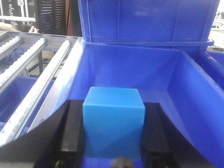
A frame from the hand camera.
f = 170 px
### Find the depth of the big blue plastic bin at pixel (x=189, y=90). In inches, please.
20.2 in

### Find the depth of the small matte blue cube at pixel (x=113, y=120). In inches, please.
3.8 in

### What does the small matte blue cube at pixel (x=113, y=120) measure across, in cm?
3.3 cm

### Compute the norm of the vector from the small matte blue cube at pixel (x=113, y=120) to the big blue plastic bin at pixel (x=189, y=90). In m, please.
0.478 m

